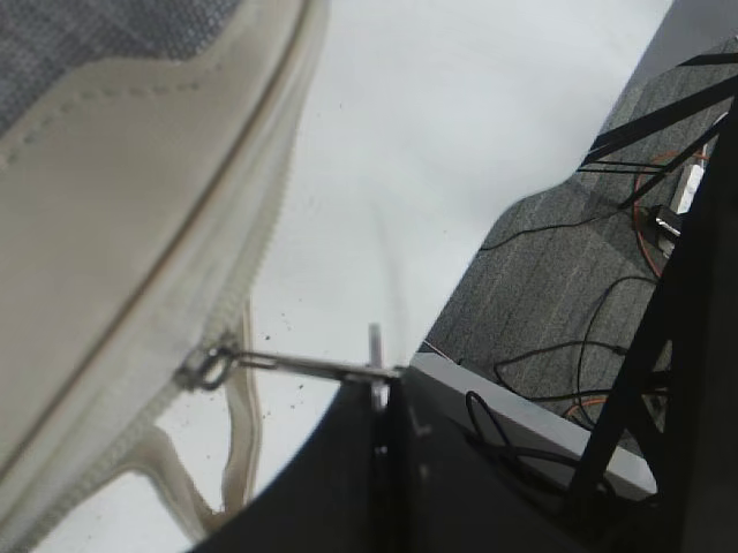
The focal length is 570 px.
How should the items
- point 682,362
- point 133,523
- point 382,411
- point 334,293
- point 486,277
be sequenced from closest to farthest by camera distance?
point 382,411 < point 133,523 < point 334,293 < point 682,362 < point 486,277

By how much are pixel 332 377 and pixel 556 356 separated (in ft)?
3.041

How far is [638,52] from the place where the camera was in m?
0.314

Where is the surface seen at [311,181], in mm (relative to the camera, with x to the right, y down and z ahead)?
(-24, -32, 238)

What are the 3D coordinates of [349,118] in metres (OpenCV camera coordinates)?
(-0.008, -0.061, 0.247)

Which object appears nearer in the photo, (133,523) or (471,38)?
(133,523)

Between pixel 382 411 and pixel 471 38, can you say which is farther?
pixel 471 38

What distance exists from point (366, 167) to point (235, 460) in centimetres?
12.9

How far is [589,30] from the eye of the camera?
303mm

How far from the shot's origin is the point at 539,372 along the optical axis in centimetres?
105.1

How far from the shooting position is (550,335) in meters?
1.070

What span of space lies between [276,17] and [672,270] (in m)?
0.241

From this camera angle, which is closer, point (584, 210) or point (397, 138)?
point (397, 138)

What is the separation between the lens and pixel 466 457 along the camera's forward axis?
3.26 inches

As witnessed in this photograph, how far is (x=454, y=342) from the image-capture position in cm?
99.7

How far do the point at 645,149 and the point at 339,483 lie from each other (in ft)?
4.167

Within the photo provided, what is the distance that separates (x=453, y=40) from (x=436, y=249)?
10.2 cm

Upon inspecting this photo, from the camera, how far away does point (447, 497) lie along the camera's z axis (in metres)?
0.073

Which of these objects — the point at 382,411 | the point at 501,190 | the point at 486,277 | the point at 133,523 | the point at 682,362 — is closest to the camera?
the point at 382,411

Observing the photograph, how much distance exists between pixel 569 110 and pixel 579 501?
287mm

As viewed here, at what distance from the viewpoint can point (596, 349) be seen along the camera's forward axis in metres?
1.104

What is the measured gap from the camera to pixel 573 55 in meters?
0.297

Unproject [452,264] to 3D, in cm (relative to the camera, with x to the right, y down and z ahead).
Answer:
(3.8, 0.3, 25.5)
